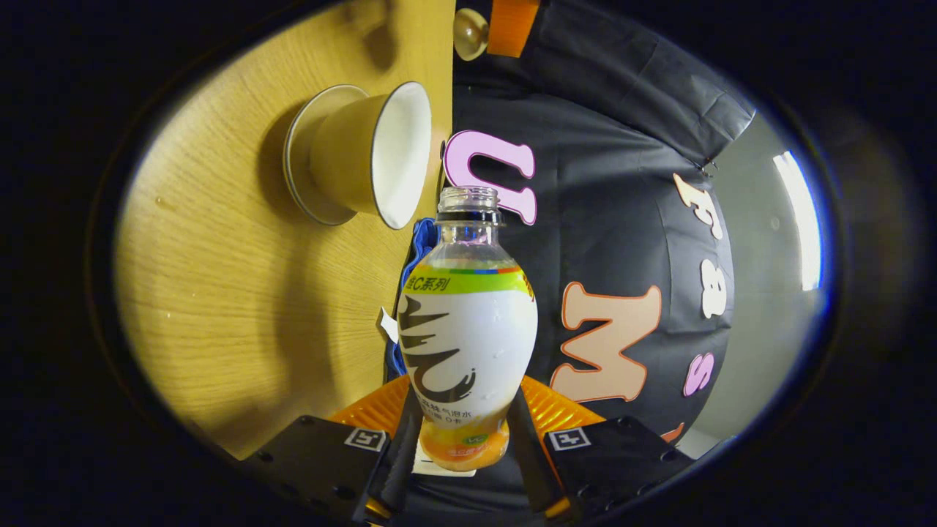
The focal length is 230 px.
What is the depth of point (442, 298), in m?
0.08
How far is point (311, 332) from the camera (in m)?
0.13
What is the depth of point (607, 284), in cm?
56.1
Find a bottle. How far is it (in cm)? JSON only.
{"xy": [466, 308], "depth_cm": 8.1}
